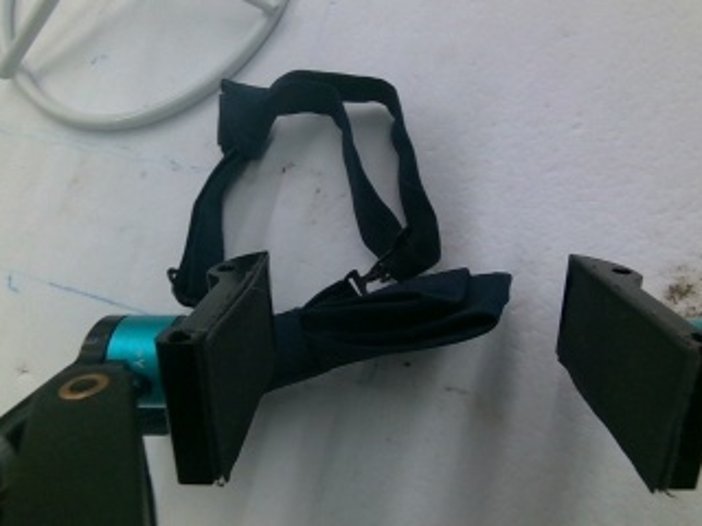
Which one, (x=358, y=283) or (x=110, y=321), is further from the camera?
(x=358, y=283)

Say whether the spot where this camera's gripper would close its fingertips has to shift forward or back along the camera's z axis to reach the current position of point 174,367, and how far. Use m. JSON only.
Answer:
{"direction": "back", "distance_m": 0.045}

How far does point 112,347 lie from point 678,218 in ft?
0.465

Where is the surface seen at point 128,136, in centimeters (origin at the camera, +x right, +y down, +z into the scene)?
(-8.4, -4.8, 18.3)

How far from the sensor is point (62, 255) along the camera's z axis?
18.2 centimetres

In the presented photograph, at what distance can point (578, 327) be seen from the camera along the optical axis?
92mm

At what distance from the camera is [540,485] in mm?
126

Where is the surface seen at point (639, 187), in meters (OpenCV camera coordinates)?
(0.083, -0.022, 0.132)

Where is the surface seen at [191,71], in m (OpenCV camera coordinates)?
(-0.060, -0.072, 0.181)

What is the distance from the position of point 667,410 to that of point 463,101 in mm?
112

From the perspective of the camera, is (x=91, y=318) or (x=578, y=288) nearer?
(x=578, y=288)

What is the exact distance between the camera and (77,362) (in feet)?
0.261

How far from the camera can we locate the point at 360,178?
14.9 centimetres

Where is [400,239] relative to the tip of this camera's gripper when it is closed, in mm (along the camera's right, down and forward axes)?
(0, -14, 28)

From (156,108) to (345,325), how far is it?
4.52 inches

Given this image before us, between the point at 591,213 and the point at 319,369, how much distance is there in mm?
89

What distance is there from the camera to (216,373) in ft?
0.231

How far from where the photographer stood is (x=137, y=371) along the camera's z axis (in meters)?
0.079

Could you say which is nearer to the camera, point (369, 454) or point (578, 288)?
point (578, 288)

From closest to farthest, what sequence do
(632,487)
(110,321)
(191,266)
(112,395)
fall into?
(112,395) → (110,321) → (632,487) → (191,266)

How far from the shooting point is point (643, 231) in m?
0.130

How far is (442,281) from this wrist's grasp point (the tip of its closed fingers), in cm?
0.9

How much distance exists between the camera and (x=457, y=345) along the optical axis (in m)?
0.138

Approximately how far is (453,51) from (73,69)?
0.153 metres

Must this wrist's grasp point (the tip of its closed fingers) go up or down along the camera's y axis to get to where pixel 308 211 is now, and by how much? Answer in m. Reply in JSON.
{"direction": "up", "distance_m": 0.024}

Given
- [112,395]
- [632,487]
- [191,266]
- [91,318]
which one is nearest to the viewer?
[112,395]

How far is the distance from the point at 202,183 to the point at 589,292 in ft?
0.433
